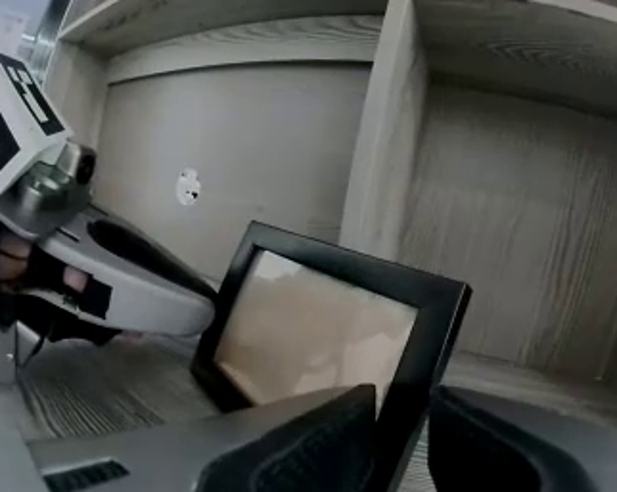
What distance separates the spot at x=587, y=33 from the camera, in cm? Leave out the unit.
9.3

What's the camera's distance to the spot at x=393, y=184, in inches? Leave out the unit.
8.0

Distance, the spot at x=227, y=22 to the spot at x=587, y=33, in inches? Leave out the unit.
15.4

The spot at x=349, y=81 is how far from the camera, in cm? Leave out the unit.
28.7

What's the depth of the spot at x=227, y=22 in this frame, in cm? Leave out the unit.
33.0

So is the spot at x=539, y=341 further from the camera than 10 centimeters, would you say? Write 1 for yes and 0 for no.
1

